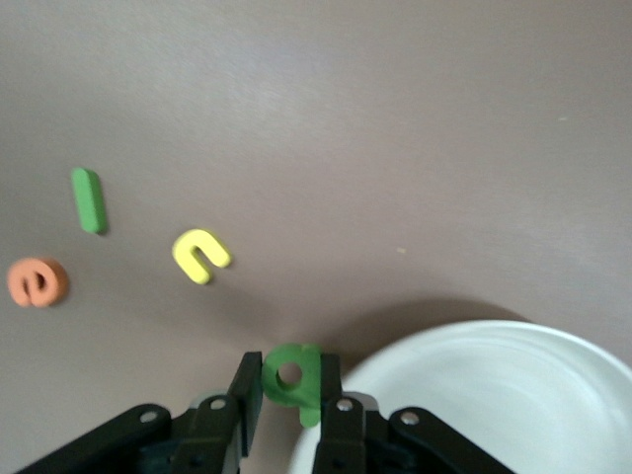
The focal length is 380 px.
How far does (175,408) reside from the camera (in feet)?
0.699

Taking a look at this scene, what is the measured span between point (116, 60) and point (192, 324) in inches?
5.58

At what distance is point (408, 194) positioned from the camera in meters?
0.199

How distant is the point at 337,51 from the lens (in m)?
0.191

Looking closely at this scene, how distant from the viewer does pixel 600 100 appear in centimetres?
19.3

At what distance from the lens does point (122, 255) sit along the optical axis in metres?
0.203

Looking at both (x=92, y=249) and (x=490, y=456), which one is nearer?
(x=490, y=456)

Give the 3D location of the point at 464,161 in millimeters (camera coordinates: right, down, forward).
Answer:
(75, -40, 197)

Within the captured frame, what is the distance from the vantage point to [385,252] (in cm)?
20.2

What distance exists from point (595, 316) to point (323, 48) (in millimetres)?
203

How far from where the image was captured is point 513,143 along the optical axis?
19.5cm

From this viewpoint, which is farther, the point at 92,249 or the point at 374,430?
the point at 92,249

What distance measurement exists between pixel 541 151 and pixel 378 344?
13.2 cm

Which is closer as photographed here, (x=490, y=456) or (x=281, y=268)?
(x=490, y=456)

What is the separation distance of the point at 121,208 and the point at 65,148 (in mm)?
42

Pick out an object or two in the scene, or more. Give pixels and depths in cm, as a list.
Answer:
- beige plate (473,396): 20.5 cm

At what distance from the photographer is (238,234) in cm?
20.2

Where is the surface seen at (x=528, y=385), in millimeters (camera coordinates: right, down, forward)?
(113, 79, 204)
